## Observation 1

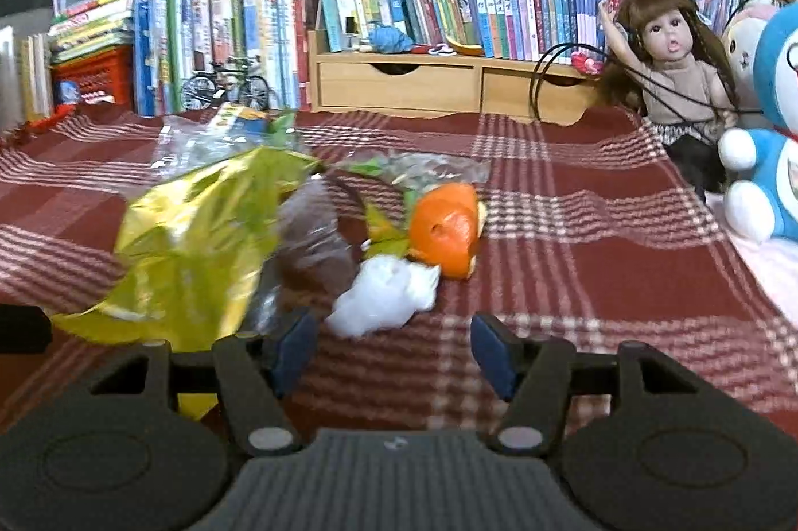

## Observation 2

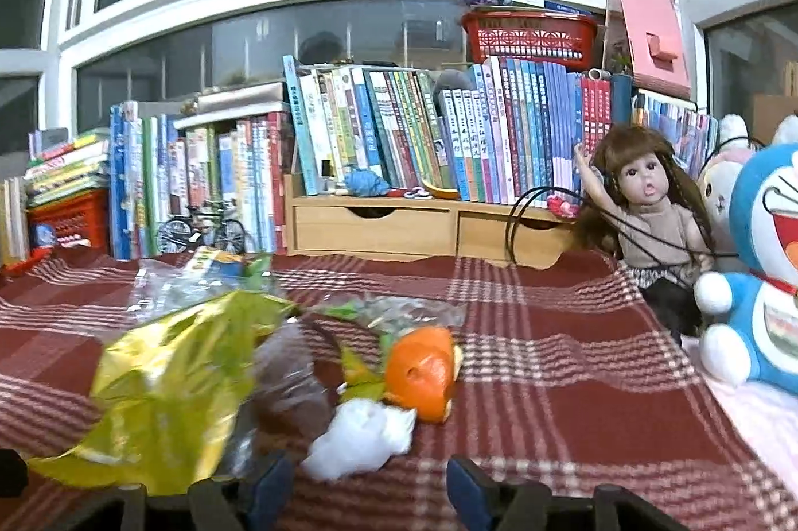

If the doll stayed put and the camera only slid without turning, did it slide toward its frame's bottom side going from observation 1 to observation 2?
No.
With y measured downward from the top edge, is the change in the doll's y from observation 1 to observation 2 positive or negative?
Positive.
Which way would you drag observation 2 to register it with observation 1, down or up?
Up.
